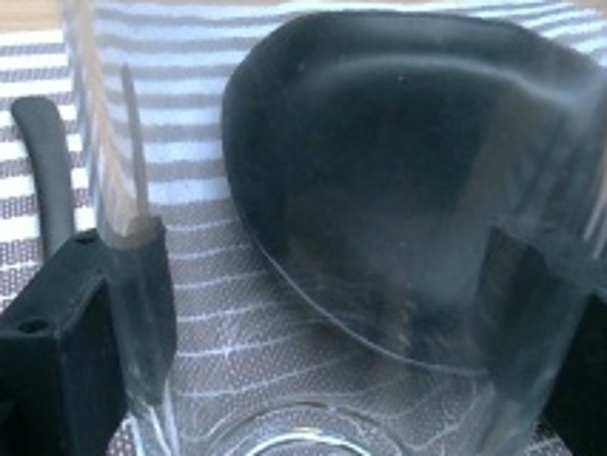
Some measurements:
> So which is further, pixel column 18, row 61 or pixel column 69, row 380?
pixel column 18, row 61
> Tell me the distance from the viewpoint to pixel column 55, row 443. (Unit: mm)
70 millimeters
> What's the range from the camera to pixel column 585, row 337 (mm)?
80 millimeters
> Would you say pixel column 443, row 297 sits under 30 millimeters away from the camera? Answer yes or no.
no
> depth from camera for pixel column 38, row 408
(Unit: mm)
69 millimeters
